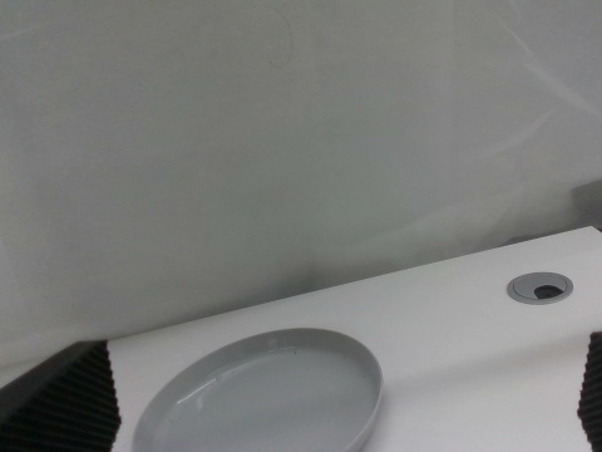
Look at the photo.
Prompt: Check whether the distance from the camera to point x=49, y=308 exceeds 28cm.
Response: yes

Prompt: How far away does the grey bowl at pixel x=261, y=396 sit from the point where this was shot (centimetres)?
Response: 45.7

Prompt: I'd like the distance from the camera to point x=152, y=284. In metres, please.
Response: 0.619

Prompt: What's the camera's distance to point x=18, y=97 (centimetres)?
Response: 54.4

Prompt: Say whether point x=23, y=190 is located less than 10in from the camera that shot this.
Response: no

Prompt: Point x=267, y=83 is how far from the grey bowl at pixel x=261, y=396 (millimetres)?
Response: 293

